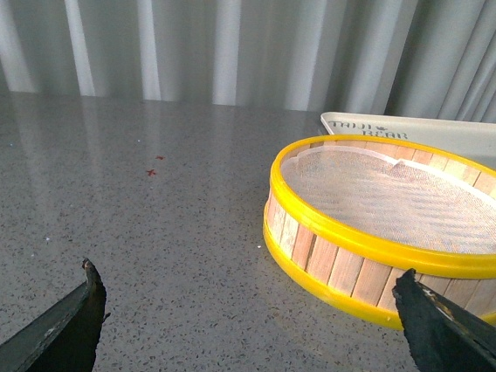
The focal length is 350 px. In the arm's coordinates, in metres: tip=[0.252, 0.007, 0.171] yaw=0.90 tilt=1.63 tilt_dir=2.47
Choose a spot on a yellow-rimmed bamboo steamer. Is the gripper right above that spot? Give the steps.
Yellow-rimmed bamboo steamer: pixel (362, 209)
Going straight down, the gripper lands: below the image
Gap right in the image ≈ 0.133 m
Gap up in the image ≈ 0.212 m
Image right, in the arm's axes = (cos(yaw), sin(yaw)) = (cos(0.90), sin(0.90)) = (0.622, 0.783)
Image up, in the arm's axes = (-sin(yaw), cos(yaw)) = (-0.783, 0.622)
Move = gap right * image right + gap up * image up = 0.133 * (0.622, 0.783) + 0.212 * (-0.783, 0.622) = (-0.083, 0.236) m
Target = tip + move = (0.252, 0.007) + (-0.083, 0.236) = (0.169, 0.243) m
Distance to move = sqrt((-0.083)^2 + 0.236^2) = 0.250 m
Lined up (within 0.02 m)? 0.250 >= 0.02, so no
